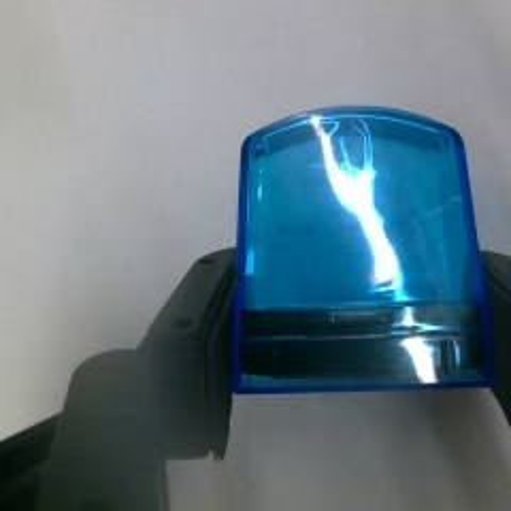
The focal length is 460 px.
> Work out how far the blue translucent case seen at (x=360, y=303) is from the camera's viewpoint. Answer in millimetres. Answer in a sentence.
From the viewpoint of this photo, the blue translucent case seen at (x=360, y=303) is 80 mm away.
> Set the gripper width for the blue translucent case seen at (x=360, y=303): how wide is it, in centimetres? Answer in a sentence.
The width across the blue translucent case seen at (x=360, y=303) works out to 4.4 cm.
